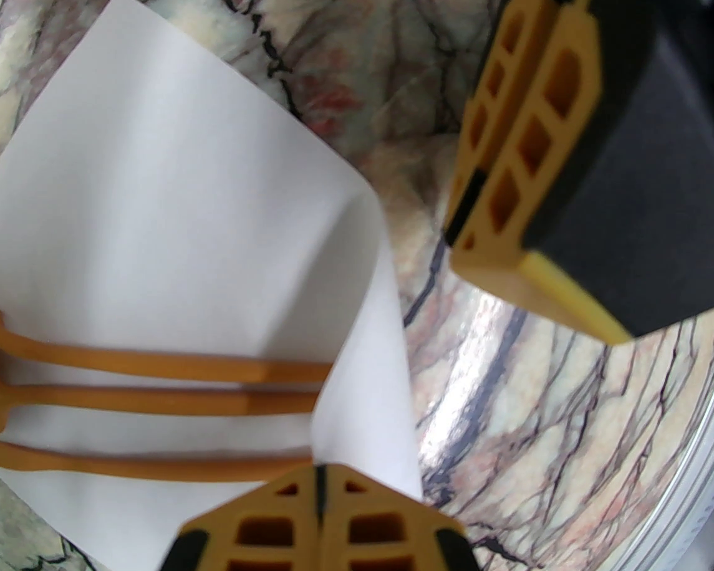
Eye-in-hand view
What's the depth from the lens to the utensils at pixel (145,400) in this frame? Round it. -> ~12 centimeters
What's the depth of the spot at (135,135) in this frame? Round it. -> ~11 centimeters
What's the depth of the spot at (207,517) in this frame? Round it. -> ~6 centimeters
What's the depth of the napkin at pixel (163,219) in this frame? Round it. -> ~11 centimeters
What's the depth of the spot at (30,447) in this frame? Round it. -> ~12 centimeters
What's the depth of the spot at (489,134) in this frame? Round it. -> ~7 centimeters
